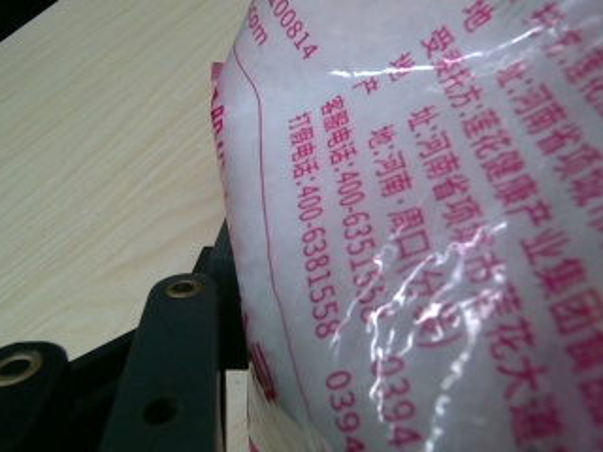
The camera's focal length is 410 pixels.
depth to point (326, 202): 69 mm
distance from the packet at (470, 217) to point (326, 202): 23 mm
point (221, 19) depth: 275 mm
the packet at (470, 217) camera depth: 56 mm
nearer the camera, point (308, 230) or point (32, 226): point (308, 230)
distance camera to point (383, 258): 60 mm
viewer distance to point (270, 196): 75 mm
